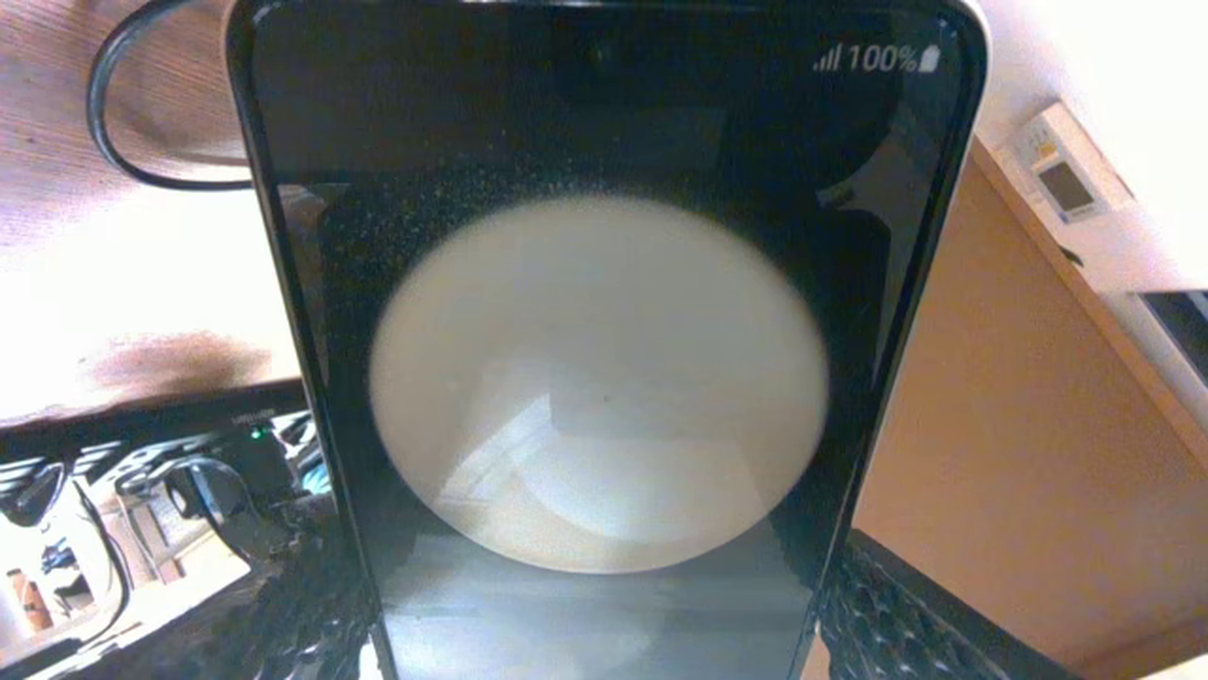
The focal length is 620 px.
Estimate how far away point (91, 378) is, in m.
0.364
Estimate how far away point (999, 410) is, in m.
0.814
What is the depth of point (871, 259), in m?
0.069
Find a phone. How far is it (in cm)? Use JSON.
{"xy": [606, 195], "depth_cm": 6.8}
